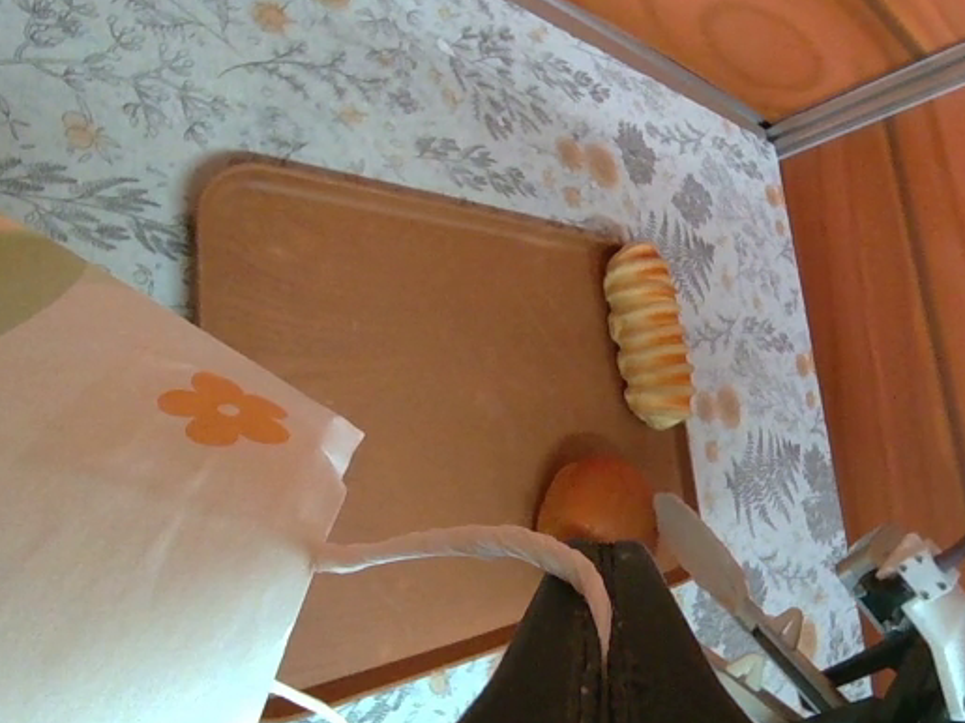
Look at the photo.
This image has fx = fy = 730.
Question: if the hand moves 0.1 metres straight ahead, does it still fall short of the bun at (598, 502)
Reply YES or NO.
Answer: YES

